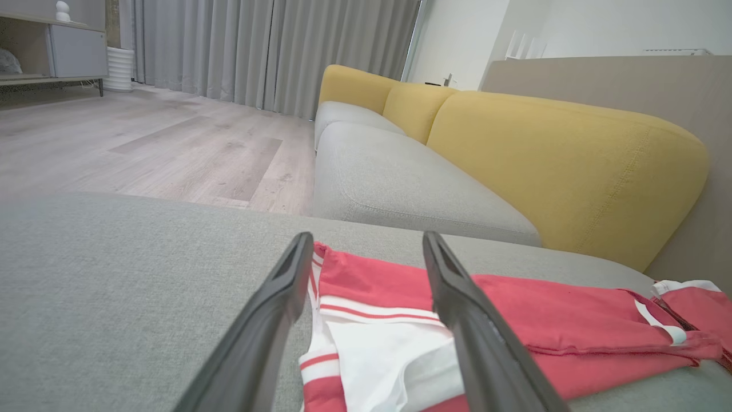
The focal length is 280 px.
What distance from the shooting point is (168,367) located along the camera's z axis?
0.540 feet

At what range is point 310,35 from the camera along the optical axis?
9.961 ft

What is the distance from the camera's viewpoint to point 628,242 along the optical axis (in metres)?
0.678

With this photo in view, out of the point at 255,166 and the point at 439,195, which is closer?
the point at 439,195

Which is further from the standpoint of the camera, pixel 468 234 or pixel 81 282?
pixel 468 234

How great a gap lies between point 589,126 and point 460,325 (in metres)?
0.886

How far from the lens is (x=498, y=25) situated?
63.60 inches

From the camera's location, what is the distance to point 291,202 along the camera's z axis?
4.140 feet

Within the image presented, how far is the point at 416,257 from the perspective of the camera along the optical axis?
34.9 centimetres

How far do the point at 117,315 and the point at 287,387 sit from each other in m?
0.129

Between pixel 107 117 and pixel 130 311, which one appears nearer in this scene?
pixel 130 311

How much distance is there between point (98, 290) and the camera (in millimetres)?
201

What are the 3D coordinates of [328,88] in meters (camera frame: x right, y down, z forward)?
(-0.344, -1.227, 2.620)

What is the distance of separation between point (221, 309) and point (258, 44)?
3.560 meters

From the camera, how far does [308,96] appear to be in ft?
10.845

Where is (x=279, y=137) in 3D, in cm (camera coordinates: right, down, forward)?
(-69.6, -66.3, 226.6)

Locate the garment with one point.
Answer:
[514,321]

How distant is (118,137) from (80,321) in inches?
69.95
